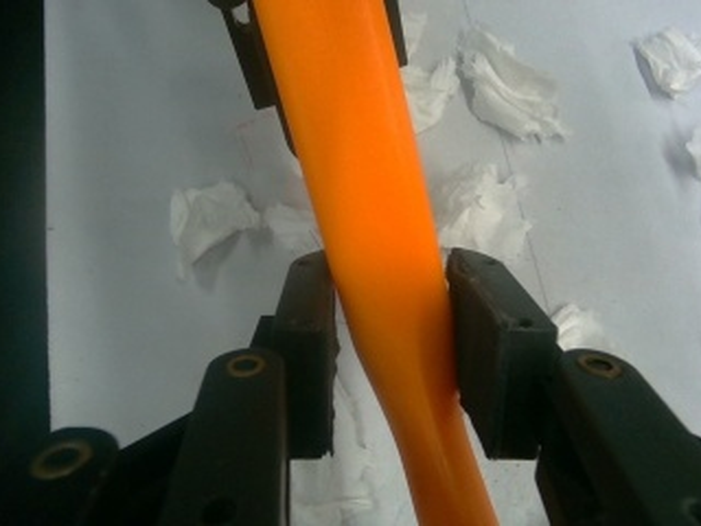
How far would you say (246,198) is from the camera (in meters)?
0.20

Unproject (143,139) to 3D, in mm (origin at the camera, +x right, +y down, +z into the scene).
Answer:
(-90, -54, 206)

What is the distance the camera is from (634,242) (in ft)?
0.66

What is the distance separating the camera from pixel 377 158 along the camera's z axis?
0.280 ft

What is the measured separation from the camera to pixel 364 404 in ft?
0.60

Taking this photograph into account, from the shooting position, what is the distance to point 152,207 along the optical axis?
19.8 centimetres

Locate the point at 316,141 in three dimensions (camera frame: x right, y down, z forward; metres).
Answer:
(-0.006, -0.022, 0.086)

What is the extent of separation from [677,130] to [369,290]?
20.5 cm

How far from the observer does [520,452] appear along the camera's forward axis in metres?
0.08

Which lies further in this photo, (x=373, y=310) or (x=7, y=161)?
(x=7, y=161)

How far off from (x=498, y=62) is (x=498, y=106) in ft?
0.08

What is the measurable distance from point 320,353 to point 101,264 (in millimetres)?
151

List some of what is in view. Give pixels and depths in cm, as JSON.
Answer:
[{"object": "brush handle", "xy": [369, 220], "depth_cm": 8.7}]

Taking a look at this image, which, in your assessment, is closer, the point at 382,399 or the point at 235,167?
the point at 382,399

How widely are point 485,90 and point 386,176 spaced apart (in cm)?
15.2

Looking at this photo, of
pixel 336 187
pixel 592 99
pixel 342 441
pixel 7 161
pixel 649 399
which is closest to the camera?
pixel 649 399

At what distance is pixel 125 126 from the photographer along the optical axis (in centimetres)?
20.7

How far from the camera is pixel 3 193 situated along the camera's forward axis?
0.24m
